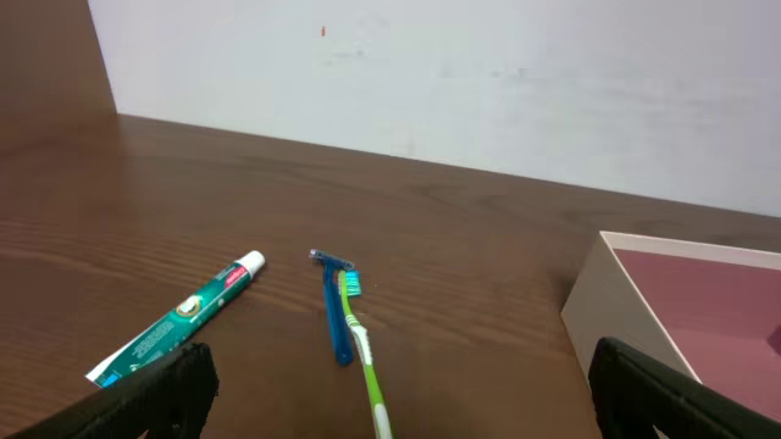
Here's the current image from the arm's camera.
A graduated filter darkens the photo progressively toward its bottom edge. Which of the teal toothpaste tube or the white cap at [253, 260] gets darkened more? the teal toothpaste tube
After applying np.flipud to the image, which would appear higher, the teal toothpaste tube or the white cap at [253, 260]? the teal toothpaste tube
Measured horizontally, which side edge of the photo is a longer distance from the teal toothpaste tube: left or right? right
